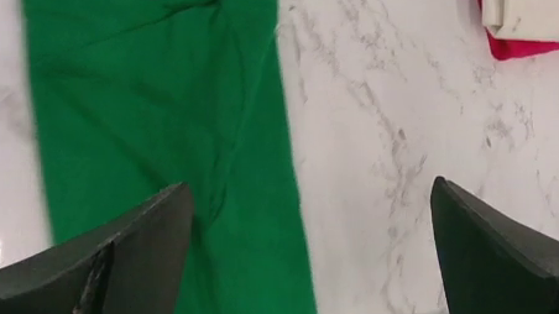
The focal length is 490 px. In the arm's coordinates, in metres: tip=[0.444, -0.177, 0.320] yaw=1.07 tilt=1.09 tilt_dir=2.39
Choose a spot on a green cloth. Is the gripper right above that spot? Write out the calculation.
Green cloth: pixel (157, 89)
Spot straight below the gripper: (167, 204)
Gap right in the image ≈ -0.013 m
Gap up in the image ≈ 0.099 m
Image right, in the arm's axes = (cos(yaw), sin(yaw)) = (cos(1.07), sin(1.07)) = (0.480, 0.877)
Image up, in the arm's axes = (-sin(yaw), cos(yaw)) = (-0.877, 0.480)
Move = gap right × image right + gap up × image up = -0.013 × (0.480, 0.877) + 0.099 × (-0.877, 0.480) = (-0.093, 0.036) m
Target = tip + move = (0.444, -0.177) + (-0.093, 0.036) = (0.351, -0.141) m
Length of the move = √((-0.093)² + 0.036²) = 0.100 m
Lined up (within 0.02 m)? 0.100 ≥ 0.02, so no
